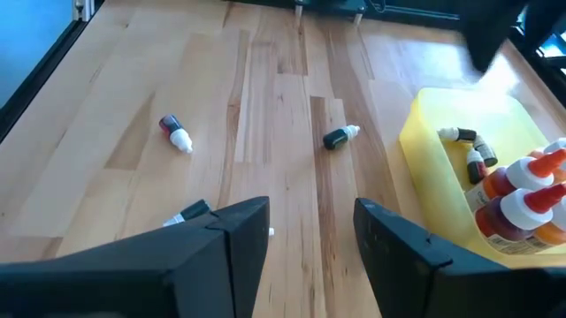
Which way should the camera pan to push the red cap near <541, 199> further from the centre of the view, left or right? left
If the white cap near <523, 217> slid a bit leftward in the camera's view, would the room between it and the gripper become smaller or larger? smaller
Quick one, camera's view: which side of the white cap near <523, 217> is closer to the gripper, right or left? left
